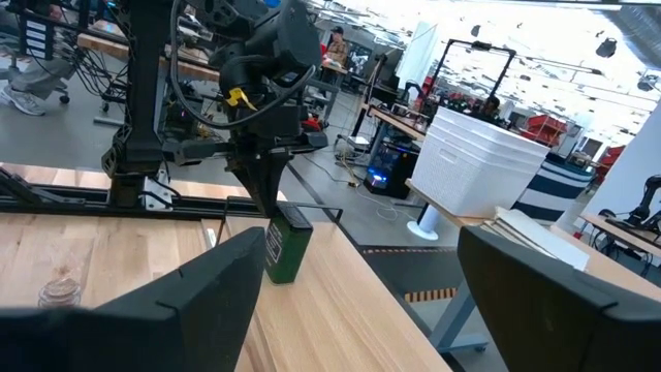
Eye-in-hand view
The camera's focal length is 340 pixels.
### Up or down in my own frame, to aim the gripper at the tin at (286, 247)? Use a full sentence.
In the gripper frame, the vertical direction toward the tin at (286, 247) is down.

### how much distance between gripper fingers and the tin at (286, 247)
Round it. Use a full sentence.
The straight-line distance between the gripper tips and the tin is 29 cm.

